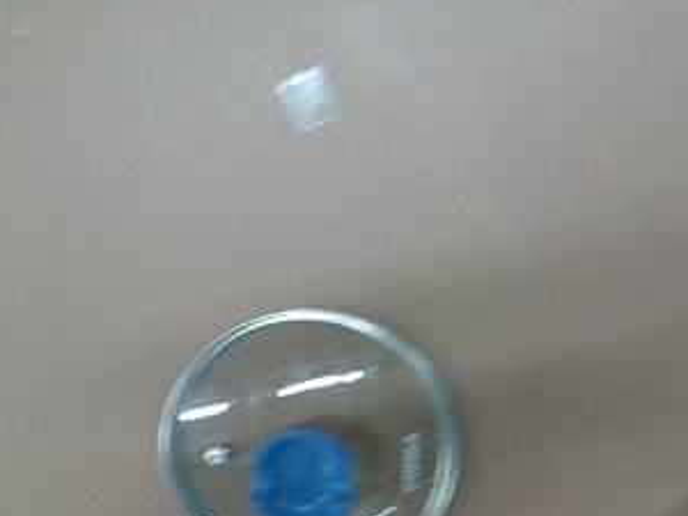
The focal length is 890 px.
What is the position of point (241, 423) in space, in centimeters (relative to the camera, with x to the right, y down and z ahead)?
(-6.0, 9.8, 52.5)

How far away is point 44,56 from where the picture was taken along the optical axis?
506mm

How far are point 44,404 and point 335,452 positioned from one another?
18.3 cm

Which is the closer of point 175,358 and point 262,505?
point 262,505

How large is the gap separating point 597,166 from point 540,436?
0.160 metres

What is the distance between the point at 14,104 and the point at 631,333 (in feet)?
1.217

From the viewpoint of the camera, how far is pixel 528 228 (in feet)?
1.640

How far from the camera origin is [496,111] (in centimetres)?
49.3

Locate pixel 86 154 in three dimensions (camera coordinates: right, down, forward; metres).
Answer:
(-0.143, -0.057, 0.511)

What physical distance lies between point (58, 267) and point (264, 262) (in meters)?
0.118

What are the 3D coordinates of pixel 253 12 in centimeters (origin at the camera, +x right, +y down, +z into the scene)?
(-4.8, -13.3, 49.6)

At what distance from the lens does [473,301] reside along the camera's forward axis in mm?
507

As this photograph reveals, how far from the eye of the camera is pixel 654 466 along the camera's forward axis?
0.510 m

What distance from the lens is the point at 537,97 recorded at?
49.1 cm

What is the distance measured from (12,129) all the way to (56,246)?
0.225 ft

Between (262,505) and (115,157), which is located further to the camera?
(115,157)

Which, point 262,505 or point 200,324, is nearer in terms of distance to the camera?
point 262,505

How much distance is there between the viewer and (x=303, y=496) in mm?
478

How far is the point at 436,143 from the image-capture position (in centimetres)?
49.8

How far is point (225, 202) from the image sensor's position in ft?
1.671

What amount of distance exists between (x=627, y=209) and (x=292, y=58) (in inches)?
8.05
